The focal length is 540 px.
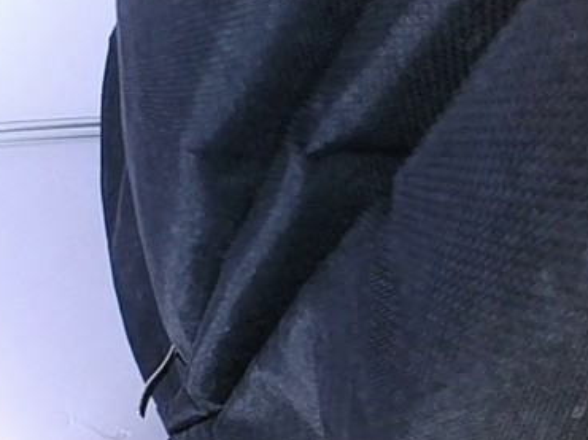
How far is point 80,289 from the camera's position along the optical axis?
810 millimetres

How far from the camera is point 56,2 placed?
62.2 cm

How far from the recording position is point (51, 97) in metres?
0.81

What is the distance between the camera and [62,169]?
87.8cm

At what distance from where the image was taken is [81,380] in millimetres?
755

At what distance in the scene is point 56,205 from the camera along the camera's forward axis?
851 millimetres

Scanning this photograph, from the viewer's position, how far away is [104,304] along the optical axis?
0.81 metres

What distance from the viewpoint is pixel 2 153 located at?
854mm

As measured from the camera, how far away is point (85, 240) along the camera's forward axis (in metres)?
0.84
